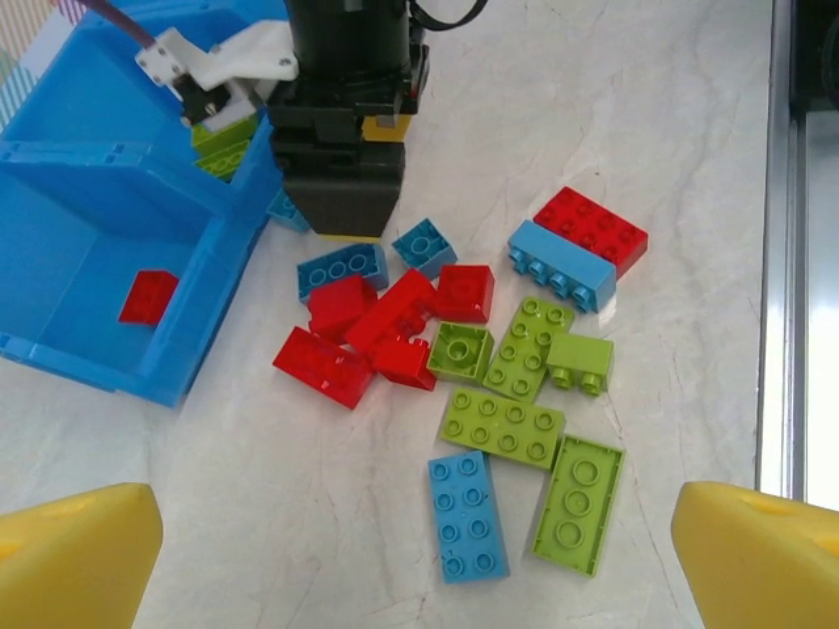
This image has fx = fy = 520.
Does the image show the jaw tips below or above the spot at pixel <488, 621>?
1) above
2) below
1) above
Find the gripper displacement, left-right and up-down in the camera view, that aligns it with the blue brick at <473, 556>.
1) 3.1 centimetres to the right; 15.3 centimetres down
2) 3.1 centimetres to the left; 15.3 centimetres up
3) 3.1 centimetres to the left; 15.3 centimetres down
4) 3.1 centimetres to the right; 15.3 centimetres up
1) 3.1 centimetres to the right; 15.3 centimetres down
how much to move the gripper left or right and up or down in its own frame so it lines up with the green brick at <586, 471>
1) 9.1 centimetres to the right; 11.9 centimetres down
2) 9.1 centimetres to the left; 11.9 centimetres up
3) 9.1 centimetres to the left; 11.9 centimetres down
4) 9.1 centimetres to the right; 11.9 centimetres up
1) 9.1 centimetres to the right; 11.9 centimetres down
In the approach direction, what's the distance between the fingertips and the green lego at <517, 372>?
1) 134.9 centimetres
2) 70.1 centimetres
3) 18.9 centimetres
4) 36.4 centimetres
3) 18.9 centimetres
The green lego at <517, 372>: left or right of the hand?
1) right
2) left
1) right
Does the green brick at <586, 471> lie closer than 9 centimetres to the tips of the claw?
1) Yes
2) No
2) No
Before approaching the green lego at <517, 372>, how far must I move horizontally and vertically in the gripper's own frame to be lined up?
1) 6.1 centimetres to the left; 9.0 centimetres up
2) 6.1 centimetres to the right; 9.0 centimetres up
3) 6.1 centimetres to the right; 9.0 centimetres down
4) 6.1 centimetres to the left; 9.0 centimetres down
3) 6.1 centimetres to the right; 9.0 centimetres down
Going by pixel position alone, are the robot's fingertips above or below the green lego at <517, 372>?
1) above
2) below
2) below
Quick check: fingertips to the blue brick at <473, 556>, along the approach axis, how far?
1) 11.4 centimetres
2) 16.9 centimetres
1) 11.4 centimetres
